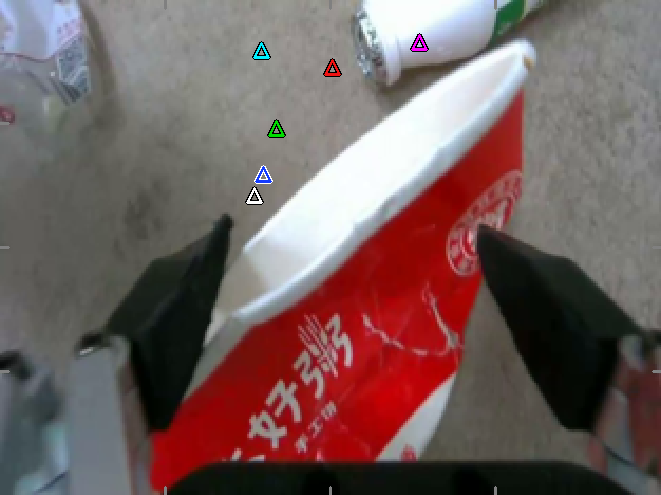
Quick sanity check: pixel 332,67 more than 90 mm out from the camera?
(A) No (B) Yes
(B)
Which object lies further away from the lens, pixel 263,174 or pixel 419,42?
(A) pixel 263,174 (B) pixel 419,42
(A)
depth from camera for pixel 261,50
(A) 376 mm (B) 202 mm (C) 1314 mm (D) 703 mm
(B)
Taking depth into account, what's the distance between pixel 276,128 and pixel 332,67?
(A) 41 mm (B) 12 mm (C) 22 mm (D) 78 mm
(A)
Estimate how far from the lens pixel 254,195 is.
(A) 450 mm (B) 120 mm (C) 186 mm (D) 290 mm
(C)
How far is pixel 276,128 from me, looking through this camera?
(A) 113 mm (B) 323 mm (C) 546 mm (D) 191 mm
(D)
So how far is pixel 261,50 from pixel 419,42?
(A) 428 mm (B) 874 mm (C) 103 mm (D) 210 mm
(C)
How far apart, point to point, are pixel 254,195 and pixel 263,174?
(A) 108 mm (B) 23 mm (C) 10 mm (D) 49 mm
(C)
